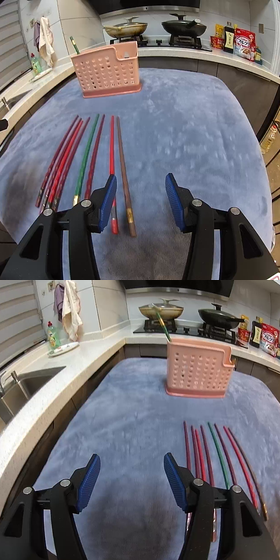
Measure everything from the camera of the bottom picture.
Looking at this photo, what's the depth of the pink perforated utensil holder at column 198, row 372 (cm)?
31.0 cm.
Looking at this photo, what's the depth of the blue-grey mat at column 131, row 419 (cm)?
31.2 cm.
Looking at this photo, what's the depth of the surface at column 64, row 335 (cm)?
70.3 cm.
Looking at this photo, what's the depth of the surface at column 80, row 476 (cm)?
8.2 cm.
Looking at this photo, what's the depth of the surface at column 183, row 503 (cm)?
6.7 cm.
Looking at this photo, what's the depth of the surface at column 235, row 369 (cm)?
65.5 cm.
